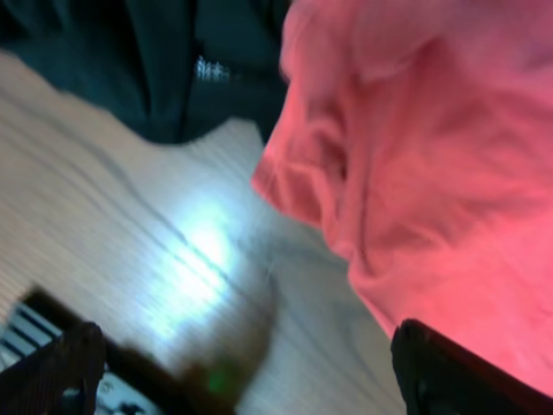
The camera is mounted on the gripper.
- distance from camera to point (464, 85): 0.273 meters.
- point (290, 217) distance from lens: 0.308 meters.
- point (290, 217) ↔ point (464, 85) distance: 0.158 meters.
- measured distance point (22, 125) to point (287, 375): 0.324 meters.
- point (22, 125) z-depth: 0.307 meters.
- point (505, 344) camera range: 0.314 meters.
- point (219, 289) distance from lens: 0.329 meters.
